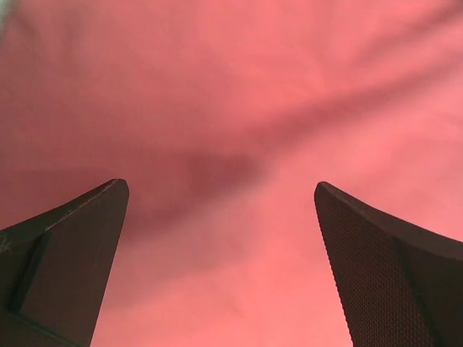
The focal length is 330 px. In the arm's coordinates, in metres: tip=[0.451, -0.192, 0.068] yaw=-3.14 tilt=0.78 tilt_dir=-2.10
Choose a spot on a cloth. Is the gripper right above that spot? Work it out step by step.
Cloth: pixel (225, 76)
Where the gripper would land: (181, 161)
Error right in the image ≈ 0.027 m
Error up in the image ≈ 0.048 m
Image right, in the arm's axes = (cos(yaw), sin(yaw)) = (cos(-3.14), sin(-3.14)) = (-1.000, -0.002)
Image up, in the arm's axes = (-sin(yaw), cos(yaw)) = (0.002, -1.000)
Move = error right × image right + error up × image up = 0.027 × (-1.000, -0.002) + 0.048 × (0.002, -1.000) = (-0.027, -0.048) m
Target = tip + move = (0.451, -0.192) + (-0.027, -0.048) = (0.424, -0.240) m
Distance to move = √((-0.027)² + (-0.048)²) = 0.055 m
Lined up (within 0.02 m)? 0.055 ≥ 0.02, so no
